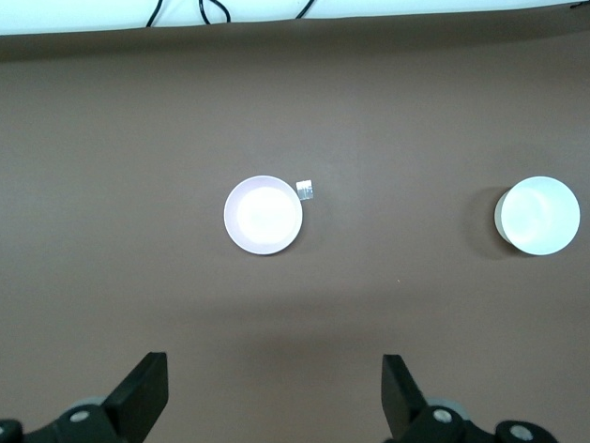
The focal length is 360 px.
What is the depth value of the small pale tag? Answer in cm. Return JSON.
Answer: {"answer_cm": 59.3}
Let me know the depth of the spot at pixel x=195, y=96. Answer in cm. Return JSON.
Answer: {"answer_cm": 59.9}
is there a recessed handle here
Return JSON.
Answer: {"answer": false}
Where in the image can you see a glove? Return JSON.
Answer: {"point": null}
How far is the spot at pixel x=172, y=271 located from the spot at pixel x=478, y=315? Answer in cm. Return JSON.
Answer: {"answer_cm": 50.6}
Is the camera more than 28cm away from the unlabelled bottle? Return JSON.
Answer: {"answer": null}
